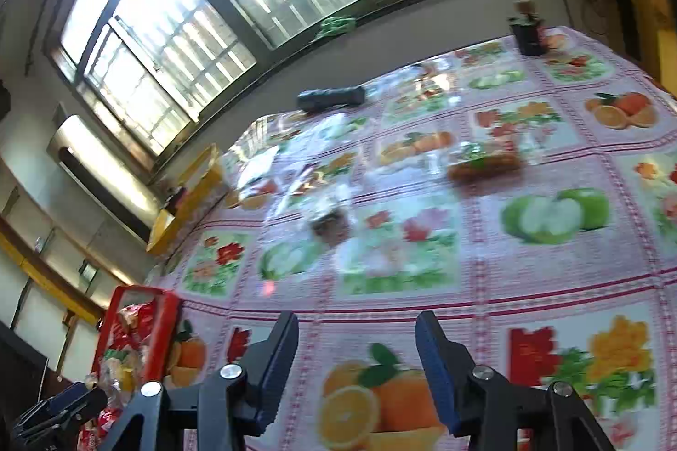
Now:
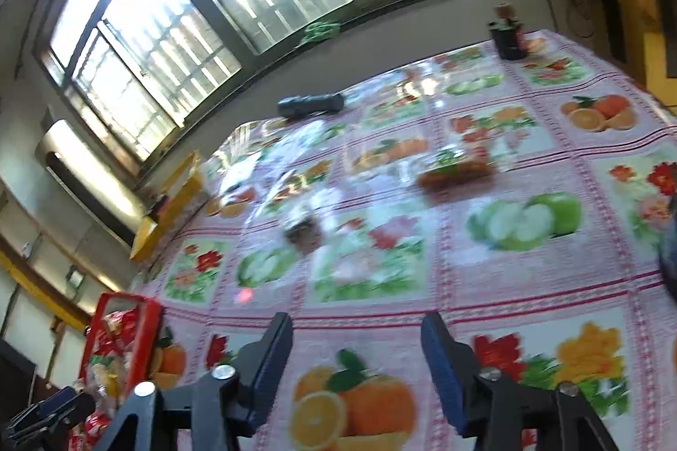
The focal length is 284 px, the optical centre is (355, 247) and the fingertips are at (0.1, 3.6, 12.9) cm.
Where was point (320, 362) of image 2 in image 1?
[351, 356]
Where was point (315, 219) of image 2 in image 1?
[343, 211]
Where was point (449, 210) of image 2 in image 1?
[480, 203]
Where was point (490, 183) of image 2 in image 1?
[519, 176]
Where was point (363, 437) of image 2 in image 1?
[396, 433]
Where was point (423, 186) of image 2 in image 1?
[453, 179]
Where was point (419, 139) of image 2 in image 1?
[445, 132]
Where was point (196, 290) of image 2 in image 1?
[216, 282]
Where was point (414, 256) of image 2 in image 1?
[446, 248]
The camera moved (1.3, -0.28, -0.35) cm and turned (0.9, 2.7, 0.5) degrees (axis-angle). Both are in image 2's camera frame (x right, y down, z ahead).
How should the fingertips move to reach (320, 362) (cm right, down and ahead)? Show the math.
In image 1: (351, 356)
Lens distortion: too large to triangulate
Depth by eye: about 18.2 cm
Right of the camera: about -2.4 cm
Down from the camera: about 7.9 cm
Offset = (right, down, depth) - fingertips = (-2.4, 7.9, 18.2) - (0.1, 3.6, 12.9) = (-2.5, 4.3, 5.3) cm
Between the fingers? no
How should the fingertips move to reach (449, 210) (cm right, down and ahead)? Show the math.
In image 1: (480, 203)
Lens distortion: too large to triangulate
Depth by eye: about 20.7 cm
Right of the camera: about 7.2 cm
Down from the camera: about -2.8 cm
Offset = (right, down, depth) - fingertips = (7.2, -2.8, 20.7) - (0.1, 3.6, 12.9) = (7.1, -6.4, 7.8) cm
Between the fingers? no
